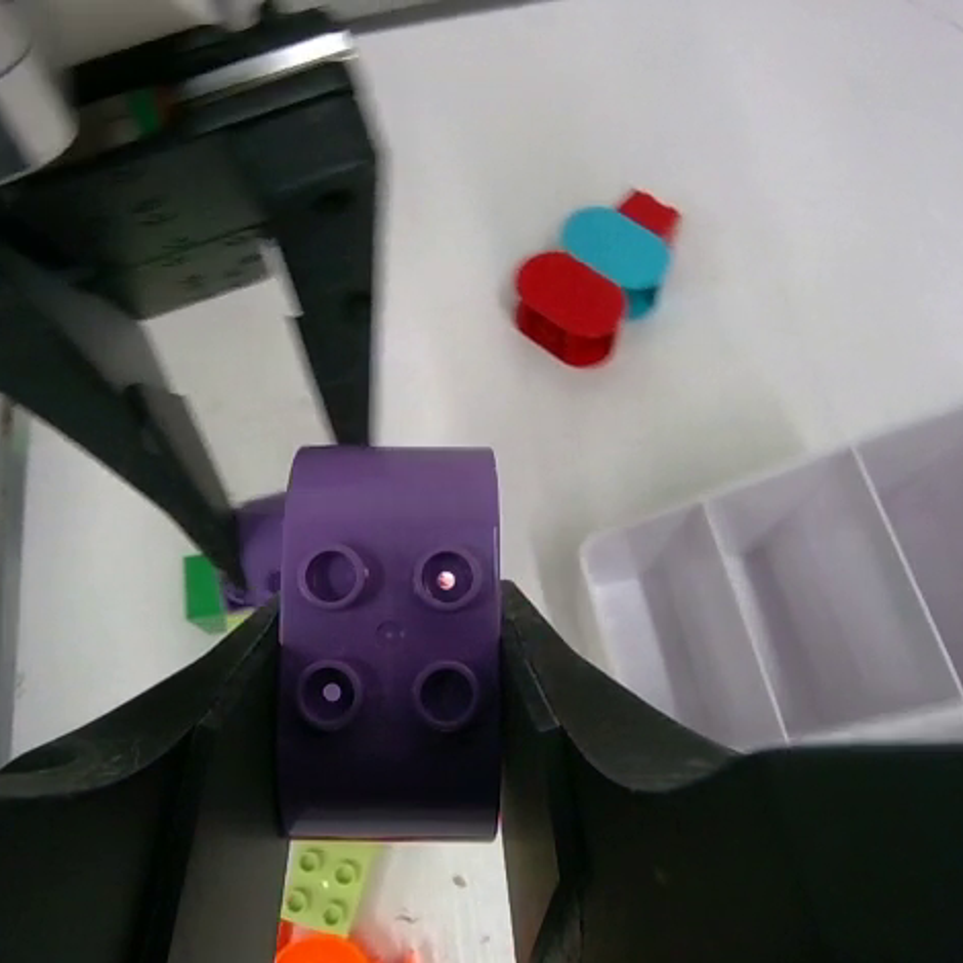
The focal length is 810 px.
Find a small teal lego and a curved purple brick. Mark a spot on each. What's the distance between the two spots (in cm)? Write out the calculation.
Small teal lego: at (599, 236), depth ≈ 42.9 cm
Curved purple brick: at (390, 615), depth ≈ 11.5 cm
Gap in the image plane ≈ 18.3 cm
Depth gap = 42.9 − 11.5 = 31.4 cm
Distance = √(gap in the image plane² + depth gap²) = √(18.3² + 31.4²) = 36.3 cm
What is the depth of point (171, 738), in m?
0.08
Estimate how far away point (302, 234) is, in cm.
14.5
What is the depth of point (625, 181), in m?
0.48
